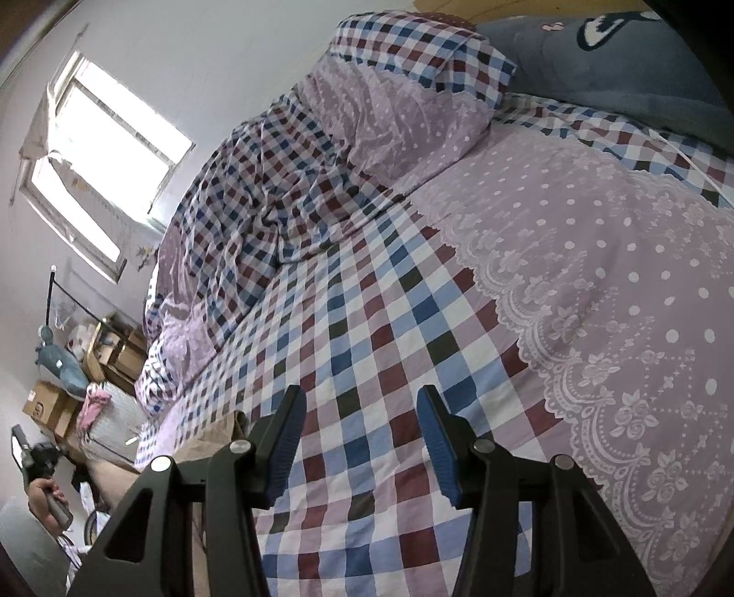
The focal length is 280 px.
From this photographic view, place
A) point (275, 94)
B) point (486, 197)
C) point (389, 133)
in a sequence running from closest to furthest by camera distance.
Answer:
point (486, 197), point (389, 133), point (275, 94)

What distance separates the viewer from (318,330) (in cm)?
35.0

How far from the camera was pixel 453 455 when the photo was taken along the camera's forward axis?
7.2cm

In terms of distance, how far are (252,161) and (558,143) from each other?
0.724 meters

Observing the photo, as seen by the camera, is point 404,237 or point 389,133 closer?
point 404,237

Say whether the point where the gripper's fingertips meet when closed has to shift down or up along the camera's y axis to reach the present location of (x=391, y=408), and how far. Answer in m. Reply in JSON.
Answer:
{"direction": "down", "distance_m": 0.037}

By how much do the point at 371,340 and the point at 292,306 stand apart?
0.209 m

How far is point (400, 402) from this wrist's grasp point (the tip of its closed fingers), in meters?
0.102

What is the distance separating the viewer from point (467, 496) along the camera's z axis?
6.2 centimetres

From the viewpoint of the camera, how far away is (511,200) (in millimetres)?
258

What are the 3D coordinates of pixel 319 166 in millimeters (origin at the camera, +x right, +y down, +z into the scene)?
(-94, -333, 553)

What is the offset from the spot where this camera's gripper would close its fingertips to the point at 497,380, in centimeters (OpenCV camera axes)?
(9.1, 0.6, 4.3)

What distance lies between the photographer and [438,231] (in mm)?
309

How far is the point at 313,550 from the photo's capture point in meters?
0.166

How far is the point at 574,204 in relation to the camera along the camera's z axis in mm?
197

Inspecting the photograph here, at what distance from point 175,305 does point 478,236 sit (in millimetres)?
862

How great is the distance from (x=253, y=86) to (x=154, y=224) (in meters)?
0.772

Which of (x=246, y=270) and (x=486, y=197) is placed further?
(x=246, y=270)

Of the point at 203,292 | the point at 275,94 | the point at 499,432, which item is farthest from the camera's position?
the point at 275,94

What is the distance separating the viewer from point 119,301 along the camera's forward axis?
1.244 meters

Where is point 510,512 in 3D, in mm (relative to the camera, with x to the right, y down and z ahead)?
(34, 45, 47)

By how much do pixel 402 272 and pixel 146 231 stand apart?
4.182 feet

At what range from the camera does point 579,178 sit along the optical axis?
0.205m

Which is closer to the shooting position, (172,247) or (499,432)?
(499,432)

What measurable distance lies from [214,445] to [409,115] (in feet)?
2.078

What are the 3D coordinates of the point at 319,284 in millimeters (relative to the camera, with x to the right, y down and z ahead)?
(-67, -53, 435)

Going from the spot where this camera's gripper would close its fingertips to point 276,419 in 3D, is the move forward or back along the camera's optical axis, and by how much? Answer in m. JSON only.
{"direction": "back", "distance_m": 0.040}
